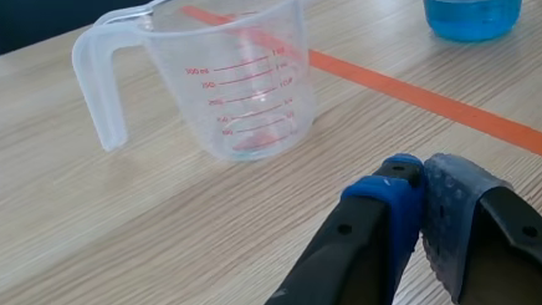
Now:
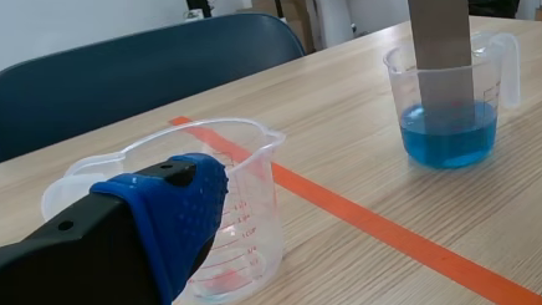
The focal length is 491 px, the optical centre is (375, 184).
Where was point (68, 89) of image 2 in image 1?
out of view
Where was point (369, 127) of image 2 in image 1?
[387, 8]
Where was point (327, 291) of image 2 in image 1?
[362, 147]
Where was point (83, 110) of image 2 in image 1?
[84, 3]
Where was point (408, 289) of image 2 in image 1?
[443, 142]
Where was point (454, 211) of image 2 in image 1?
[482, 76]
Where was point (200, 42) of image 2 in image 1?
out of view
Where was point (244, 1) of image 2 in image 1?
out of view
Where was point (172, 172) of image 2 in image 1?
on the gripper
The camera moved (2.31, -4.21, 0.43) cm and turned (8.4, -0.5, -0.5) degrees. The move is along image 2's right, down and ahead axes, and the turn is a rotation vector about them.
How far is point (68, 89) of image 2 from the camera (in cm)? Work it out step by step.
In image 1: out of view, so can't triangulate
Depth by eye ≈ 63.3 cm
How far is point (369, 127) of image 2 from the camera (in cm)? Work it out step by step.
In image 1: (387, 8)
Lens distortion: small
Without the rotation = (387, 8) rotated by (-8.4, 0.5, 0.5) degrees = (392, 86)
Disparity in y = 86 - 127 = -41 px
Pixels from centre = 86 - 184 = -98 px
Depth = (focal length * move down - pixels from centre * move ahead) / disparity = (491 * (-4.21) - (-98) * 0.43) / (-41) = (-2067.11 - (-42.14)) / (-41) = -2024.97 / (-41) = 49.4 cm
